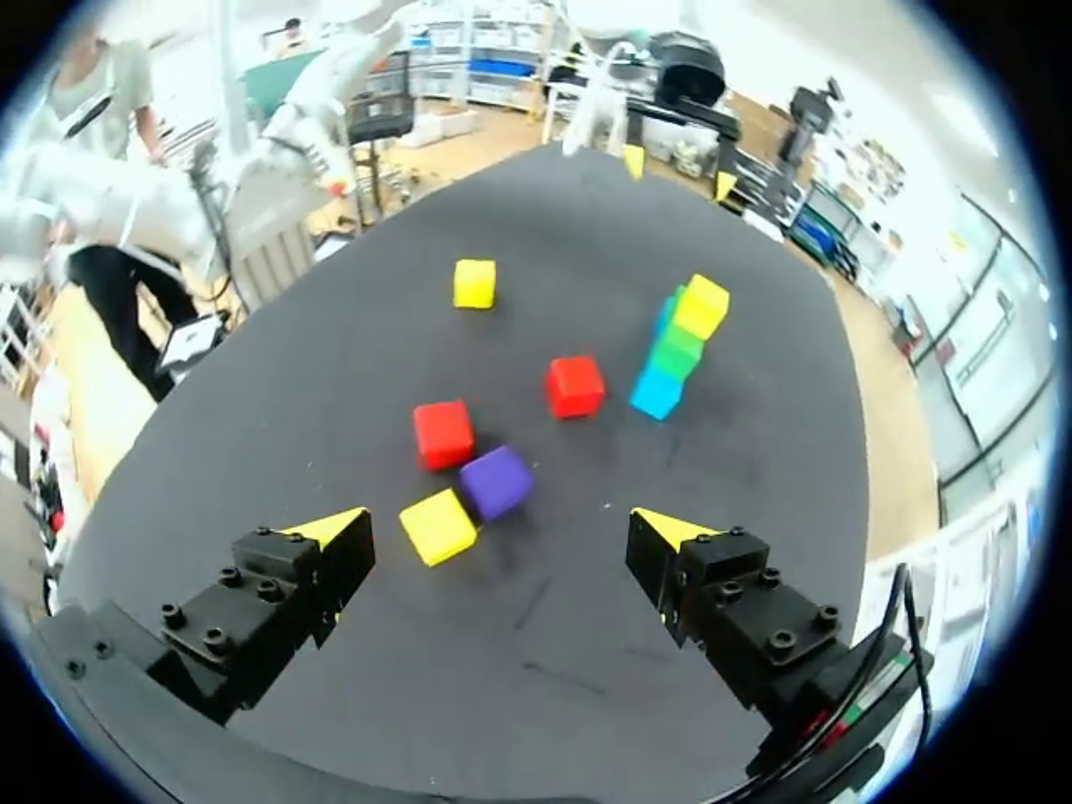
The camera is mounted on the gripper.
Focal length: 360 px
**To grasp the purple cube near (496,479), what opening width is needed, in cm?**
3.6 cm.

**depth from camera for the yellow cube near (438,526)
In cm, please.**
17.1 cm.

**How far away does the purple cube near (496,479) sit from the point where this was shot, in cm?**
19.0 cm.

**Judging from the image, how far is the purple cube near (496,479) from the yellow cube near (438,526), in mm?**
41 mm.

